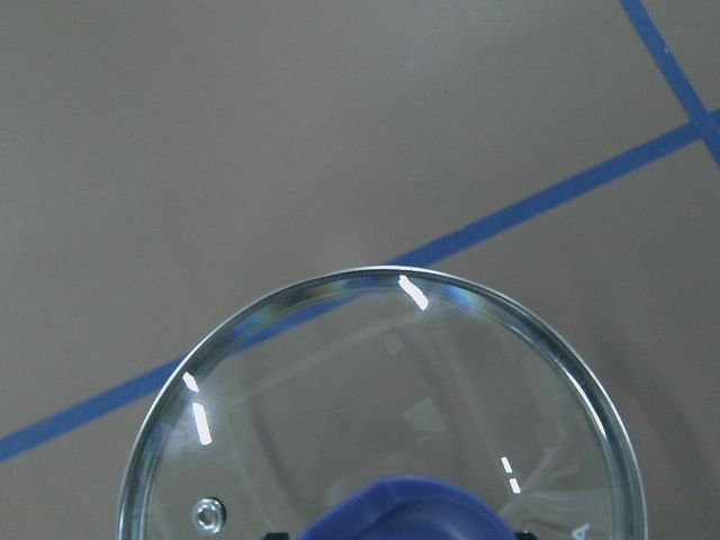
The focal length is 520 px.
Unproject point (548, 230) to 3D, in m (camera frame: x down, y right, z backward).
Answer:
(-0.020, 0.091, -0.251)

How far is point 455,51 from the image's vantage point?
264mm

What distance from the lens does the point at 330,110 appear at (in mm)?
260

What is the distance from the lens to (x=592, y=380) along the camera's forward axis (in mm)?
195

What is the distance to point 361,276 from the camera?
0.203m

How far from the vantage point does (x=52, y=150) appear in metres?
0.257

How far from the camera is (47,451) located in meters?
0.237

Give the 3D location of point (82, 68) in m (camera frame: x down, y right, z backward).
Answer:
(-0.103, -0.140, -0.263)

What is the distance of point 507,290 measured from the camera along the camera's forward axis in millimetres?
247

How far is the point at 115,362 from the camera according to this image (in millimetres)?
242

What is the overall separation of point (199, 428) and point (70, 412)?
0.070m

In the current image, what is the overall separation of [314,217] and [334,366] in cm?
7.1

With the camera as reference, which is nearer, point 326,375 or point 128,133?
point 326,375

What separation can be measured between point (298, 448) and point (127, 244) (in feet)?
0.412

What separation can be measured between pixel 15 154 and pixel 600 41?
29.9 cm

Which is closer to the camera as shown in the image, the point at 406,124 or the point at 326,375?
the point at 326,375

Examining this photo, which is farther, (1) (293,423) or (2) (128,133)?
(2) (128,133)

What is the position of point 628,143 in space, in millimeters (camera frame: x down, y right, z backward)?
(-64, 132, -257)

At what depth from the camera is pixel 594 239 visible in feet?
0.821

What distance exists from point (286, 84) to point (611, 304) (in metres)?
0.190

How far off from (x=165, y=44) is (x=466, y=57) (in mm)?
152
